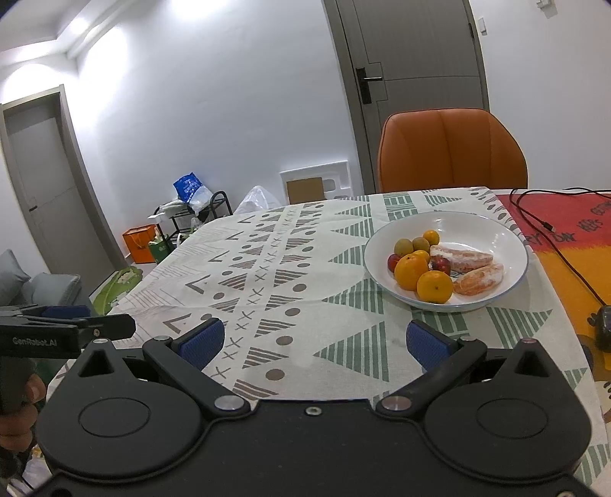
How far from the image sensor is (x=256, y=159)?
73.14 inches

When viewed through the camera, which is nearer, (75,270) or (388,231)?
(388,231)

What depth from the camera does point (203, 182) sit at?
2.02 m

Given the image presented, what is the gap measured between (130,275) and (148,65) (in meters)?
1.85

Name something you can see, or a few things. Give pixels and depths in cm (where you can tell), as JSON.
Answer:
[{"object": "white bowl", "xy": [496, 233], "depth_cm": 32.7}, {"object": "red-orange mat", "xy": [564, 244]}, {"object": "patterned tablecloth", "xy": [305, 275], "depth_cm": 39.4}, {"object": "orange chair", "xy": [452, 151], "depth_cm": 75.4}, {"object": "black cable", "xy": [535, 220]}]

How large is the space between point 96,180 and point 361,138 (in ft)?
8.06

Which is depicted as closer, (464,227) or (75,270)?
(464,227)

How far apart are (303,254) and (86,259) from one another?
2.71 metres

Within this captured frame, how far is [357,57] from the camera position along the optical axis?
138.6 centimetres

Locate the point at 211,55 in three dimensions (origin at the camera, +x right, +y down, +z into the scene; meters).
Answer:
(-0.691, -1.331, 1.499)

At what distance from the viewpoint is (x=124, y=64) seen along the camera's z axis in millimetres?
1554

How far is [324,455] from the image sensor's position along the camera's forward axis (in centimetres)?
4.2

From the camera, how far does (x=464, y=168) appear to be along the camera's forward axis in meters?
0.76

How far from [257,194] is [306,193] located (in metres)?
0.32

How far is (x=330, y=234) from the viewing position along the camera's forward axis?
0.48m

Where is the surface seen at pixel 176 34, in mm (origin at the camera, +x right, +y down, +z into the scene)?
(-985, -1568, 1420)

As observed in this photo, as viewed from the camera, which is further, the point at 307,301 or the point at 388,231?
the point at 388,231

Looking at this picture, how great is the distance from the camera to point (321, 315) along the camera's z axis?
32.2 centimetres
